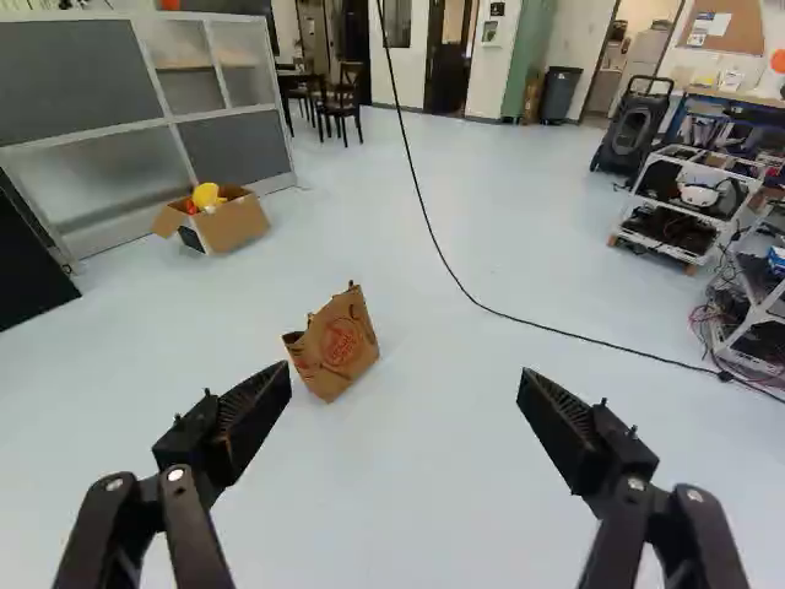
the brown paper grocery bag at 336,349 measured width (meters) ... 0.35
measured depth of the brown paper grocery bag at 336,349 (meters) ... 1.14
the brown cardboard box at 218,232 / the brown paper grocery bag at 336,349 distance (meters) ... 1.41
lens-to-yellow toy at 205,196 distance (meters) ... 1.82
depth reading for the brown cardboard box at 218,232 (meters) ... 1.95
